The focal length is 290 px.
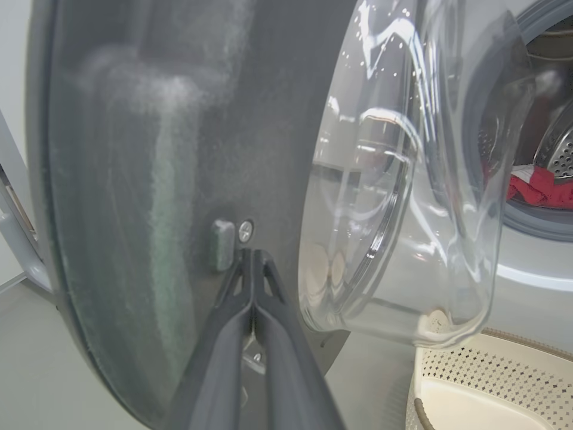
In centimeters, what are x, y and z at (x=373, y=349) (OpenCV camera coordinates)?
(16.7, 26.1, 59.4)

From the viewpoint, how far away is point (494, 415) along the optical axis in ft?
1.617

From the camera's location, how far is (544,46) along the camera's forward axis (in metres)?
0.528

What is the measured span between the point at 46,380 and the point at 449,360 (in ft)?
2.345

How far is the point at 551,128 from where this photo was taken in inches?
24.35

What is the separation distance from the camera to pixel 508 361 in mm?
484

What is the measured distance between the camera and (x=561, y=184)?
18.02 inches

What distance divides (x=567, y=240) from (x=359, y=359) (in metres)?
0.375

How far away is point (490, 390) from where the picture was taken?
517 mm

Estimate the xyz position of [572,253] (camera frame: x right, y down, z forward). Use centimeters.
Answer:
(39.8, 5.4, 43.3)

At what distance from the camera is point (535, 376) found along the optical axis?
47.4cm

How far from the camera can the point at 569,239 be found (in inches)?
16.74

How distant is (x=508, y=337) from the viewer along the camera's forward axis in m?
0.471

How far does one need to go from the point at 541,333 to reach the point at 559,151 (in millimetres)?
380

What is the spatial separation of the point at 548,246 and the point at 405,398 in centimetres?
32.5

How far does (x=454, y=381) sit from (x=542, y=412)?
129mm

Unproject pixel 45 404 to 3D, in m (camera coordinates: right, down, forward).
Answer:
(-0.414, 0.328, 0.458)
